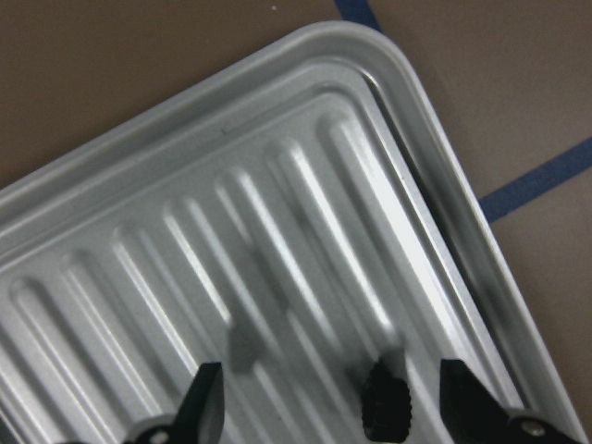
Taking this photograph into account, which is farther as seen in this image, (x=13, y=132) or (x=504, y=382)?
(x=504, y=382)

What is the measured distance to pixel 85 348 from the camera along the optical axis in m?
0.154

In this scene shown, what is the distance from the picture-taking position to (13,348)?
0.152m

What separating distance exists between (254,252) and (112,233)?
5.0 centimetres

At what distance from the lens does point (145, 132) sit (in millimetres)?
143

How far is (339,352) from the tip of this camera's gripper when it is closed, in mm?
9

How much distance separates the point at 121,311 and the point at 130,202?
0.129 ft

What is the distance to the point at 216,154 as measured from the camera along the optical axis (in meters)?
0.149

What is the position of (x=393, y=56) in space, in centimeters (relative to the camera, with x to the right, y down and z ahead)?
(3.1, -5.4, 14.0)

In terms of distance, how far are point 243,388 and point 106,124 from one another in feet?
0.350

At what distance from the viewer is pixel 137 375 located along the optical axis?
0.157 metres

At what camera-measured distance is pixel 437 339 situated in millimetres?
164

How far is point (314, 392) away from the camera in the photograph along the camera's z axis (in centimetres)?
16.3

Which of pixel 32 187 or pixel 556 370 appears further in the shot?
pixel 556 370

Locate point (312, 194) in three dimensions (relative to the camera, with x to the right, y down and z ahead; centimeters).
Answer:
(0.5, -1.0, 15.3)

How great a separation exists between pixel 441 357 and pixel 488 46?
0.116 metres

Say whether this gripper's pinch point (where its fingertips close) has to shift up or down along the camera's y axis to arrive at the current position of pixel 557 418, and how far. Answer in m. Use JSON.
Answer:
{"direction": "down", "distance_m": 0.020}

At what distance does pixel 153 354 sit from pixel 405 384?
0.301 ft

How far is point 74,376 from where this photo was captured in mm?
155

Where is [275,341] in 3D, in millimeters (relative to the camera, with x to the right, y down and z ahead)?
(-8, 44, 160)

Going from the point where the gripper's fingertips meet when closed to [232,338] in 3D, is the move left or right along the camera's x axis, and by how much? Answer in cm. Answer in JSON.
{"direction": "left", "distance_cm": 3.6}

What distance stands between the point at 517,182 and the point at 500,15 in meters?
0.060

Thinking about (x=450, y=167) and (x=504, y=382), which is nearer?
(x=450, y=167)

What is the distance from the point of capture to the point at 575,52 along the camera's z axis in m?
0.155

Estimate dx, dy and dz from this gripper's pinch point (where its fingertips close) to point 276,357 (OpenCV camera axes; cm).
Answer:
(-2.0, -0.7, 0.0)
